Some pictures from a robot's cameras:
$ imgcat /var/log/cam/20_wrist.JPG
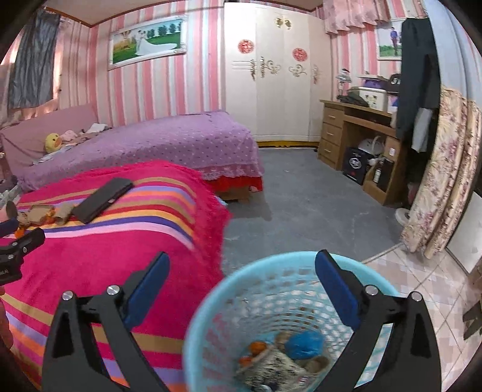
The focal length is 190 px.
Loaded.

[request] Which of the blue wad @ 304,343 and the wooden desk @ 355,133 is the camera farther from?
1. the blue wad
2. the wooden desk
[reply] 2
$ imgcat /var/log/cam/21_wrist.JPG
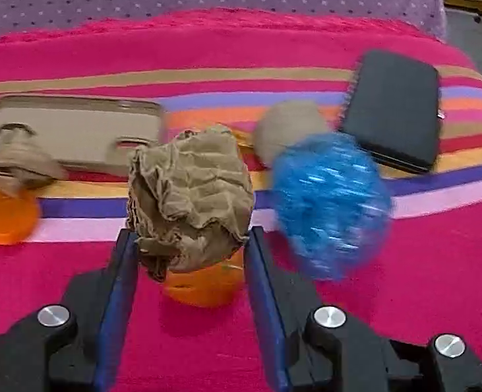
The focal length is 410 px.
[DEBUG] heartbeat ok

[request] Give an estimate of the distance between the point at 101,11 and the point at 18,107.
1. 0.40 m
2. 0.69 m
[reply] 2
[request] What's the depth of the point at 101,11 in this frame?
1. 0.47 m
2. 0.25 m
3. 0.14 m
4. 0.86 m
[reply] 4
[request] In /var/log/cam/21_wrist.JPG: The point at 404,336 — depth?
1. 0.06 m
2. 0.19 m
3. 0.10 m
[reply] 2
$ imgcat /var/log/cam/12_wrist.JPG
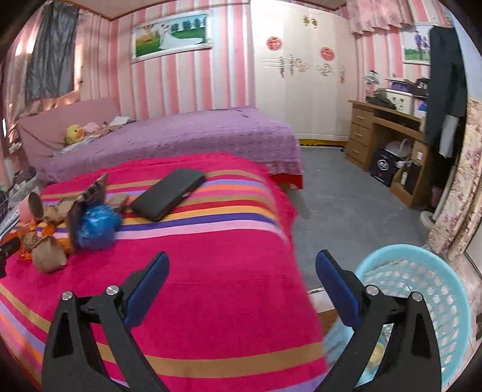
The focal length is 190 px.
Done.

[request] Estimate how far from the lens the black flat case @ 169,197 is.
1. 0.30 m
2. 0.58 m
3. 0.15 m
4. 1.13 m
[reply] 1
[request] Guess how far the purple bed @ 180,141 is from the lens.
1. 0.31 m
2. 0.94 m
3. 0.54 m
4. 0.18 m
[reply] 2
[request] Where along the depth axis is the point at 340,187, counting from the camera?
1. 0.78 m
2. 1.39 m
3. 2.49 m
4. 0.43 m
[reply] 2
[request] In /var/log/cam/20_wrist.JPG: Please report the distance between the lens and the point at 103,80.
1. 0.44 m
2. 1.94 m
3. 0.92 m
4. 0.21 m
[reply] 2
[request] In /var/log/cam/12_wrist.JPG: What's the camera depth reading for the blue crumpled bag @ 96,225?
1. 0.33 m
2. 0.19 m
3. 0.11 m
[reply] 2
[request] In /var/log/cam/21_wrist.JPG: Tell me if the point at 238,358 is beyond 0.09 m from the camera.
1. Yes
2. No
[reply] 1
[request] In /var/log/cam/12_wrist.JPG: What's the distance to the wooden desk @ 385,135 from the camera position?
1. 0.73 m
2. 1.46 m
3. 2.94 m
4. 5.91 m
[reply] 2
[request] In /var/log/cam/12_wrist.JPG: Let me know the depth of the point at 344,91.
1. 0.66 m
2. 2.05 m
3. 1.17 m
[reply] 2
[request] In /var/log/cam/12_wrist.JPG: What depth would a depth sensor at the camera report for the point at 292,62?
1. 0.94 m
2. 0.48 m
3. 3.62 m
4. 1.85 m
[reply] 4
